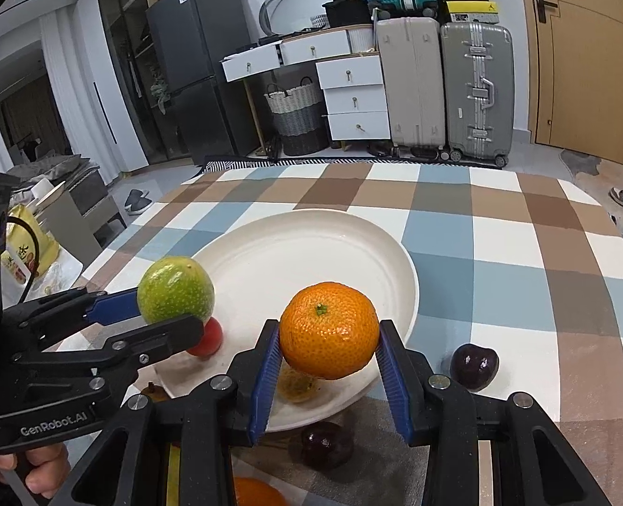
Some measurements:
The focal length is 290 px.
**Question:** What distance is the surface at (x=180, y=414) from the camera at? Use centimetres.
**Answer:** ~6.7 centimetres

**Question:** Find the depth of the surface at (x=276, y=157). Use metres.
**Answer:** ~1.862 metres

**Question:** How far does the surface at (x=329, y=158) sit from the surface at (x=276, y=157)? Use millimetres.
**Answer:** ~400 millimetres

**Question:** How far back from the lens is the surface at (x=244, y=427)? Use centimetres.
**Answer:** ~6.3 centimetres

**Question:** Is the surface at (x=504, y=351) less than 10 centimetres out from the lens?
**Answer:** no

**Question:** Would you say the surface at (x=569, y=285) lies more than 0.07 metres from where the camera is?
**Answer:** yes

